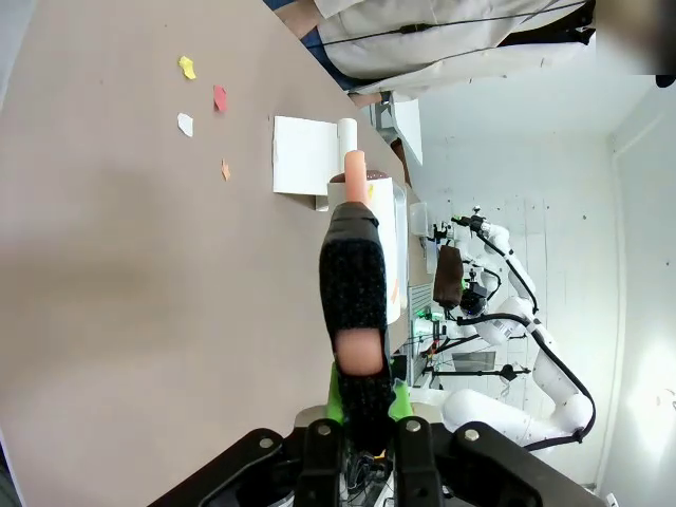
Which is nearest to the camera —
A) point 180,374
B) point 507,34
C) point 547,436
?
point 180,374

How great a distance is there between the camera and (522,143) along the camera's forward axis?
3853mm

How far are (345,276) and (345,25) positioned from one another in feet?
2.55

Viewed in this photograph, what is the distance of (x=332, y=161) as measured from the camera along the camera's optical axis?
0.49 meters

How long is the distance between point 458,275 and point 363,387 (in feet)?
3.28

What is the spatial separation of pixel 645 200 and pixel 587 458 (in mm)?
2923

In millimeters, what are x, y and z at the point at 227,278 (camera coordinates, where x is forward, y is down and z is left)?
(378, 19, 112)

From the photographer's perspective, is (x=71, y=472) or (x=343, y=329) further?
(x=71, y=472)

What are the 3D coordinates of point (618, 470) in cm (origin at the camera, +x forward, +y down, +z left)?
(281.7, 223.9, -297.4)

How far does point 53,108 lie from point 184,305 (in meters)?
0.20

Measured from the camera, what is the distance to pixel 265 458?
0.09 metres

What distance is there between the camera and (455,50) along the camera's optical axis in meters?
0.70

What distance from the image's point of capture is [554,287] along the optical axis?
3.65 meters

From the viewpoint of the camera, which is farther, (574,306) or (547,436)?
(574,306)

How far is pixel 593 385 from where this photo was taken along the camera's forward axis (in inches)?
133.77

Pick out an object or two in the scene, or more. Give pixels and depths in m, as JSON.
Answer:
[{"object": "white folded stand", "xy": [301, 155], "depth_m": 0.480}, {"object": "table", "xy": [128, 318], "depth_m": 0.258}, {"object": "black-and-pink lint roller handle", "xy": [354, 286], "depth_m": 0.099}]

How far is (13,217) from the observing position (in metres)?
0.17

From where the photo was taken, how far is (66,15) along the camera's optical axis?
0.598 ft
